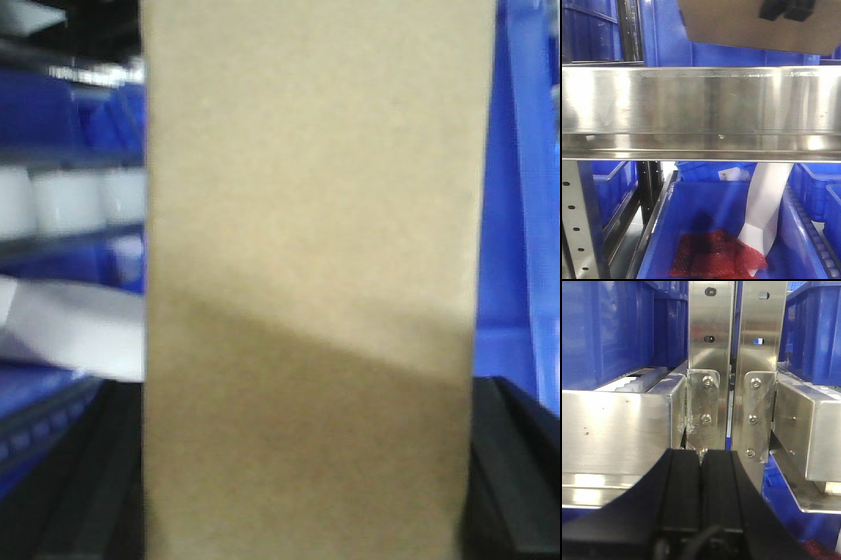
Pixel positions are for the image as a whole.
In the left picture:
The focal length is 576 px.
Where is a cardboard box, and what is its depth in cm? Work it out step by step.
Position in the image: (314, 233)
Edges: (147, 280), (476, 280)
Size in the image = 476 - 147 = 329 px
True size ~ 4.8 cm
Depth = focal length * true size / size in the image = 576 * 4.8 / 329 = 8.4 cm
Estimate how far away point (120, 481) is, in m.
0.077
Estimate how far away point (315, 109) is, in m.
0.082
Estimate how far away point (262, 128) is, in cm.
8.2
